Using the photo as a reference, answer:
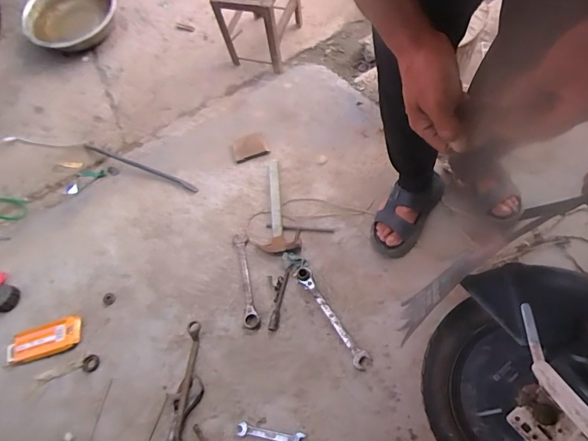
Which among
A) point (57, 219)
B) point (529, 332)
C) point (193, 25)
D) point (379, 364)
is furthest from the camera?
point (193, 25)

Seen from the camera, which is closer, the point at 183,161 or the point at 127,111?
the point at 183,161

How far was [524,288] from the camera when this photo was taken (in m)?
0.59

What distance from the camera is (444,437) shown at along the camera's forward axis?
640 mm

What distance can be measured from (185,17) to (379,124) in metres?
1.06

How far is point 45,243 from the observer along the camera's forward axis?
1.26 m

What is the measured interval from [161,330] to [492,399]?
0.78 meters

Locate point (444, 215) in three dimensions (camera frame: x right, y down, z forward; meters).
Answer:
(0.405, -0.015, 0.995)

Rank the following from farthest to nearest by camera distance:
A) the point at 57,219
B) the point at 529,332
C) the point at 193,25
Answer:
the point at 193,25 > the point at 57,219 > the point at 529,332

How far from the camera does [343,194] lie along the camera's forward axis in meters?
1.12

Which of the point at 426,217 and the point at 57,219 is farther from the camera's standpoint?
the point at 57,219

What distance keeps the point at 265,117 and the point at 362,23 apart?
641 mm

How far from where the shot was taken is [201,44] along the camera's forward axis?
164.1 centimetres

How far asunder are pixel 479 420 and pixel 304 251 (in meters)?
0.56

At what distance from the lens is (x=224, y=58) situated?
1586 millimetres

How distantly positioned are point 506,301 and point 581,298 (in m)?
0.12

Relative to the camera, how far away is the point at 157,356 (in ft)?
3.22

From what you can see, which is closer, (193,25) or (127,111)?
(127,111)

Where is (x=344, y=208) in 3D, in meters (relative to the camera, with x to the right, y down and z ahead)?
(0.148, -0.036, 1.093)

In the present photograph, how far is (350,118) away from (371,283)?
60.6 cm

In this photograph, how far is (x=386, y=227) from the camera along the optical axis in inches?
38.10

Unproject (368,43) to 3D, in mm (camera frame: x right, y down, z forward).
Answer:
(293, -690, 1473)

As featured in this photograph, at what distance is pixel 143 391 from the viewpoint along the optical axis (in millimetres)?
939
